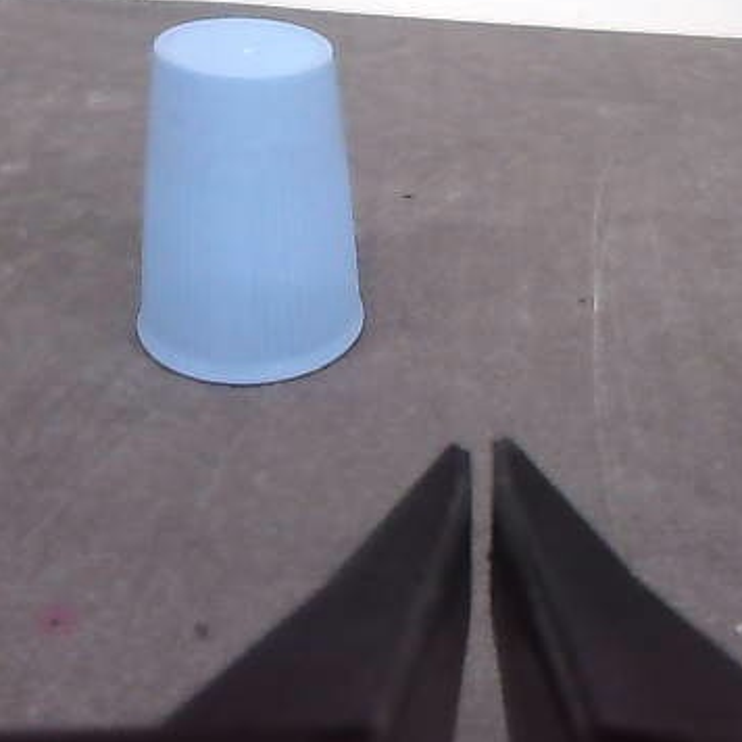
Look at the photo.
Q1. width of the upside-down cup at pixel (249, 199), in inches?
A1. About 2.7 in, judging by the image.

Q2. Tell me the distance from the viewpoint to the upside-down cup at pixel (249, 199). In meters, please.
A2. Maybe 0.300 m.

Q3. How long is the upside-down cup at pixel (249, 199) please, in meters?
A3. Around 0.125 m, longest side.

